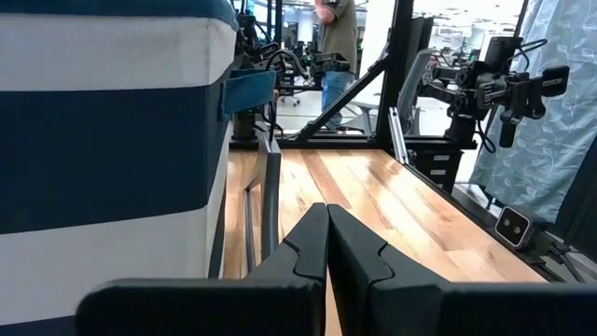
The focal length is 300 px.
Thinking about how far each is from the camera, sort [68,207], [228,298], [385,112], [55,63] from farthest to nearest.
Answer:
[385,112]
[68,207]
[55,63]
[228,298]

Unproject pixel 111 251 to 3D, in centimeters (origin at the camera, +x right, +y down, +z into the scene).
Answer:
(-12.3, 5.2, 19.4)

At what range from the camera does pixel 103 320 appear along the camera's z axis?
36 mm

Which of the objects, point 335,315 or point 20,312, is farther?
point 335,315

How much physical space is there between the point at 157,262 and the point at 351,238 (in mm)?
178

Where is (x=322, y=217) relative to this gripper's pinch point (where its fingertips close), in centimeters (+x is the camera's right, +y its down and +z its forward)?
(-0.4, -0.5, -1.8)

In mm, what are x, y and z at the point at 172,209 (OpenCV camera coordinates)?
(-82, 25, 191)

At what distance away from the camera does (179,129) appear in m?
0.168

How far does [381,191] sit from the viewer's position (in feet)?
1.669

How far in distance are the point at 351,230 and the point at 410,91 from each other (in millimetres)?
758

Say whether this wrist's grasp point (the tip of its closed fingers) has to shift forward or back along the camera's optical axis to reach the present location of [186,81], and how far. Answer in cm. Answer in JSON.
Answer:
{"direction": "forward", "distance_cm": 4.8}

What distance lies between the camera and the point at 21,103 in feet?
0.455

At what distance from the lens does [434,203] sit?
483 mm

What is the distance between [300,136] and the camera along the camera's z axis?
71.0cm

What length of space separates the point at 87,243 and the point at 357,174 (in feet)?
1.508

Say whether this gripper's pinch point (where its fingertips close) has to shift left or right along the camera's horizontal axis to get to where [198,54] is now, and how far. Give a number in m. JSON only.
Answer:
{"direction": "left", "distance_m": 0.063}

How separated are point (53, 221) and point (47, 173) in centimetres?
3.3

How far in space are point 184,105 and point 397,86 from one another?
2.239 ft

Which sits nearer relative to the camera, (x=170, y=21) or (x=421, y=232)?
(x=170, y=21)

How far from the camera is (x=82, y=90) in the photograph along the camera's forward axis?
14.5cm

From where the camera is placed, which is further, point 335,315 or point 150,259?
point 335,315

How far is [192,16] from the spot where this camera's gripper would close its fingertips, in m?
0.118

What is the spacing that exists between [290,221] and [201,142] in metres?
0.255

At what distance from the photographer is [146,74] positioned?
5.92 inches

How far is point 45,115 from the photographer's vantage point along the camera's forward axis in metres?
0.144

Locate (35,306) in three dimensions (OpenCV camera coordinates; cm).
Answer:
(-17.6, 9.0, 19.9)

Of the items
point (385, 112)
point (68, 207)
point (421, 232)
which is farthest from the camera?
point (385, 112)
